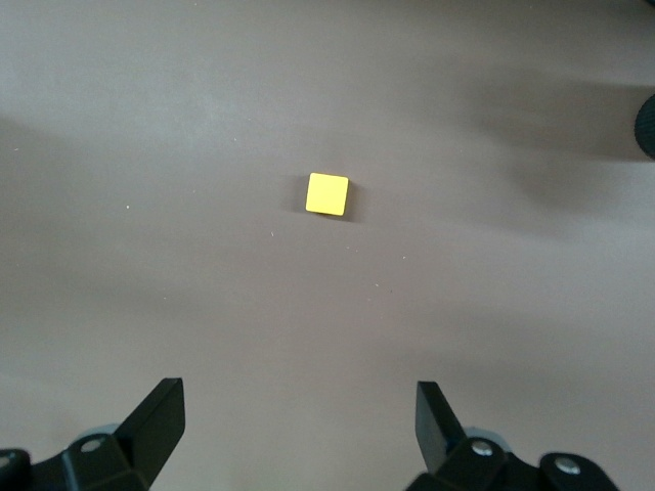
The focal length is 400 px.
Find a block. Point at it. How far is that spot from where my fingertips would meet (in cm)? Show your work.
Where the fingertips would meet: at (304, 391), depth ~ 16.4 cm
Block: at (329, 189), depth ~ 51.3 cm
Ahead = object depth - fingertip depth = 51.3 - 16.4 = 34.9 cm
Right of the fingertips ~ 0.9 cm
Down from the fingertips ~ -13.4 cm
Total distance = sqrt(ahead**2 + right**2 + down**2) = sqrt(34.9**2 + 0.9**2 + (-13.4)**2) = 37.4 cm
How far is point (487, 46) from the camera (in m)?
0.52
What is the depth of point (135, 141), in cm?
57.4
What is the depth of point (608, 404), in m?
0.58
